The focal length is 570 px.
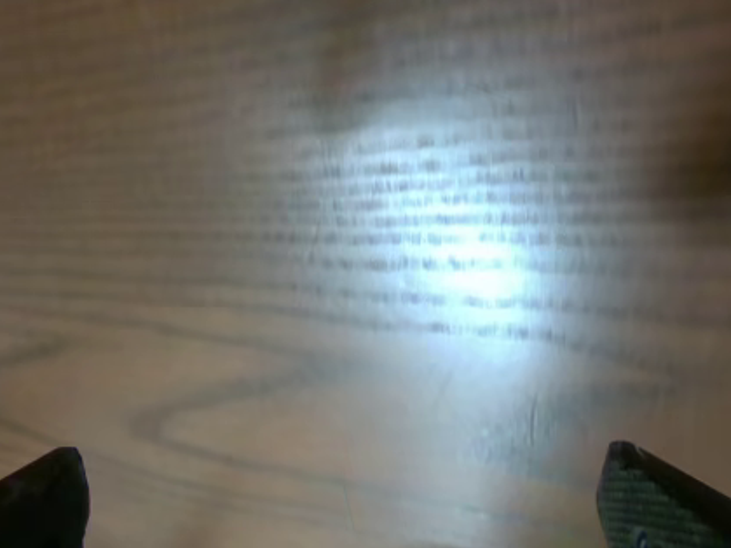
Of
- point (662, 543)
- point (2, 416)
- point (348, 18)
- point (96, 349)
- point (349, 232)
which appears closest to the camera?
point (662, 543)

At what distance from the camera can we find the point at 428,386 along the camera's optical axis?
0.528 feet

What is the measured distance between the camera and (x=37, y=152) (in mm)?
150

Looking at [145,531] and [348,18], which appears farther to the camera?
[145,531]

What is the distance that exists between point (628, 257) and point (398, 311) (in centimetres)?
5.5

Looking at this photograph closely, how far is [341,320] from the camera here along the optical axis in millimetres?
155

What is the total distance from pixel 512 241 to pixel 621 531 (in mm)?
61

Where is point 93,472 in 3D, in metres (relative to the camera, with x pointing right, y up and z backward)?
(-0.127, -0.092, -0.255)

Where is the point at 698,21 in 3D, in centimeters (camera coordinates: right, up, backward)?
(5.4, 4.1, -9.5)

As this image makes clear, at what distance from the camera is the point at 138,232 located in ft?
0.515

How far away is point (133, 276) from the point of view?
0.169 m

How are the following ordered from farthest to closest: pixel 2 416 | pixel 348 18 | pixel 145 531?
pixel 145 531 → pixel 2 416 → pixel 348 18

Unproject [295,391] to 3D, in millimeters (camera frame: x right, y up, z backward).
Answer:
(-22, -38, -179)

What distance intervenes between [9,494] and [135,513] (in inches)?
8.89

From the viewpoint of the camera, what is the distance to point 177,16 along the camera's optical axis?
0.384 feet

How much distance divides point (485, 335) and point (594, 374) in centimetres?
2.8

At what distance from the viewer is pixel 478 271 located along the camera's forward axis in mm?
134

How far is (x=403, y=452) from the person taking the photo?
18.2 centimetres

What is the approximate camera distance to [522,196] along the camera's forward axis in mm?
120

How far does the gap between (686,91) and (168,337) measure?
6.05 inches

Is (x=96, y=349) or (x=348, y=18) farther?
(x=96, y=349)

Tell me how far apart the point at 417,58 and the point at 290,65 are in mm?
27

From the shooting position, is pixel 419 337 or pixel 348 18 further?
pixel 419 337
